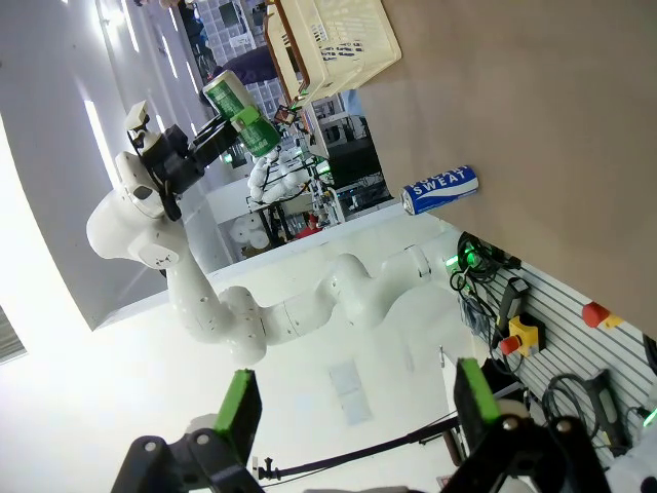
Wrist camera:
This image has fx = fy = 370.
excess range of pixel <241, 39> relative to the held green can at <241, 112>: 5.36 meters
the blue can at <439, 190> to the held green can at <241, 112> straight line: 0.34 meters
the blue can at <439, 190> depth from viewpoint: 0.60 meters
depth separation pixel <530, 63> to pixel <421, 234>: 1.66 meters
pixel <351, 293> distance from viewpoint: 0.96 meters
